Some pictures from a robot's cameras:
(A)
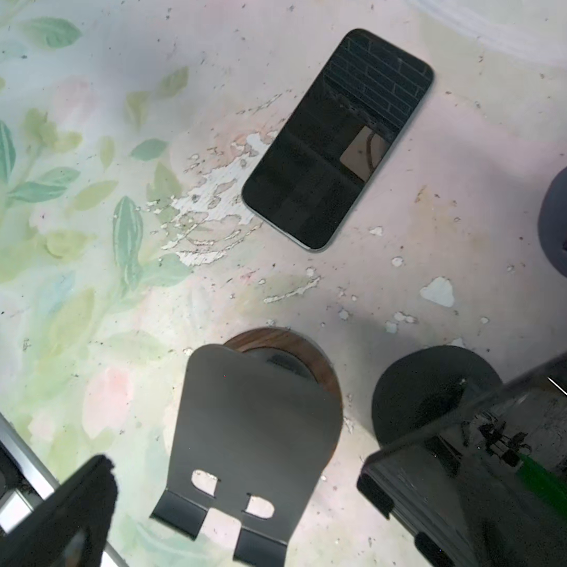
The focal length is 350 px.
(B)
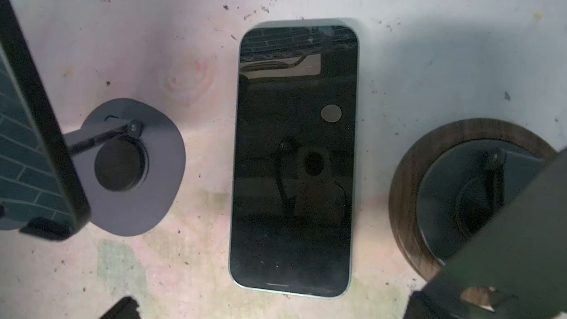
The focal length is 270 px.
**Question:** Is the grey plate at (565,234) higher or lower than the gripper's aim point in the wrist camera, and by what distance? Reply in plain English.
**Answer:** Around 31 millimeters up, I think.

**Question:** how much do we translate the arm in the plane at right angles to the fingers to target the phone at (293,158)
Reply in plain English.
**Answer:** It needs 17 millimeters right and 12 millimeters up.

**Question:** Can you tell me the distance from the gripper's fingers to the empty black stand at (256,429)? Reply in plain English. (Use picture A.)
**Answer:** Looks like 61 millimeters.

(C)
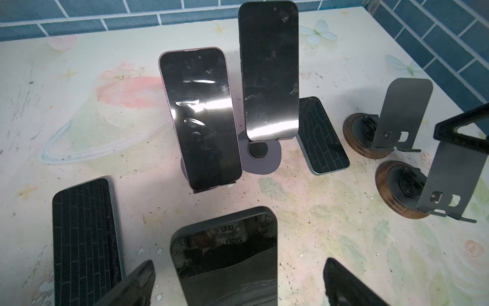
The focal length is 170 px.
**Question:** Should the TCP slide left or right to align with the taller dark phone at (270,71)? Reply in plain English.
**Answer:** I'd say right.

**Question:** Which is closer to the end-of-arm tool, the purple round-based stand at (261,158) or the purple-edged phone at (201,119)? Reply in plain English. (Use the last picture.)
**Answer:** My pick is the purple-edged phone.

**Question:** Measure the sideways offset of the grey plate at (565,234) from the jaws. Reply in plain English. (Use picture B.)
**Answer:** That's 89 millimeters right.

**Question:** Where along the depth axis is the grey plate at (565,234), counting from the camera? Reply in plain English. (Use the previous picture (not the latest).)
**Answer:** 80 millimeters or so.

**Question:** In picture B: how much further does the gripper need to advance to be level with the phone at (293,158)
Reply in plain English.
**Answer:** 81 millimeters along the approach axis.

